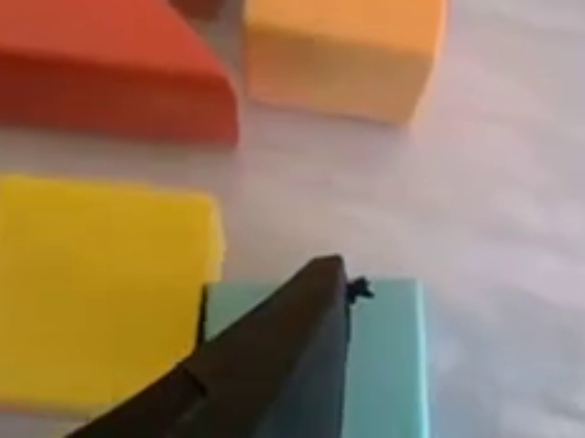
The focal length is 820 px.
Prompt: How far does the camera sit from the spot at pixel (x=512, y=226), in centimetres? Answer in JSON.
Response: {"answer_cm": 15.3}

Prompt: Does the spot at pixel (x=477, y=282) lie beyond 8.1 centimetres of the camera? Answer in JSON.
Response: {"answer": true}

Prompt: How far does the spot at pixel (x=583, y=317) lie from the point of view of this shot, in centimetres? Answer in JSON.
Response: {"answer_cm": 14.9}

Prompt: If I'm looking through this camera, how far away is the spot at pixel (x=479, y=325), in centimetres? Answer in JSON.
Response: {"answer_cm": 14.8}

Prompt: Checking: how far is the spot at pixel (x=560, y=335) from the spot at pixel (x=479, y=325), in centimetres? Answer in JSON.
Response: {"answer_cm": 1.6}

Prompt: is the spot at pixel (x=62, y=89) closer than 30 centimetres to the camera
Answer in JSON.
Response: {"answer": true}

